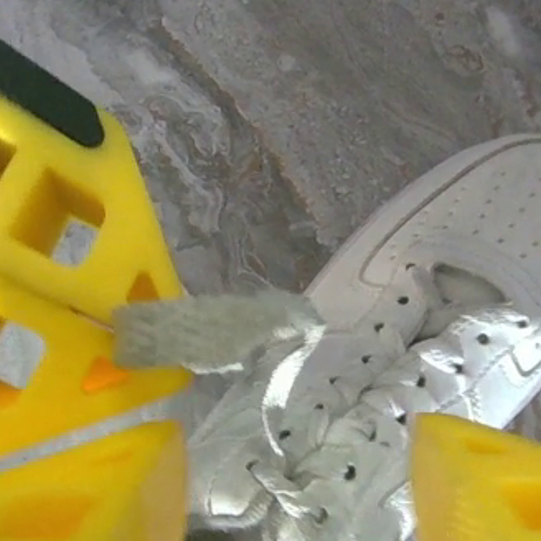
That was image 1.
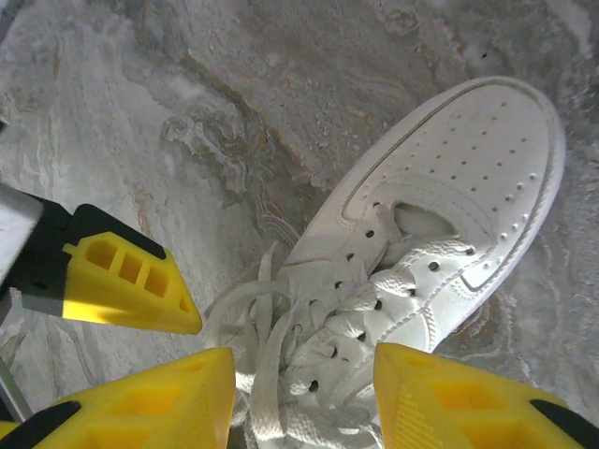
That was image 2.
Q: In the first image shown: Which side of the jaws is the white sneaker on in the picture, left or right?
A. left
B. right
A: B
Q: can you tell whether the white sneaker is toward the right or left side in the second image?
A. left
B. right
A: B
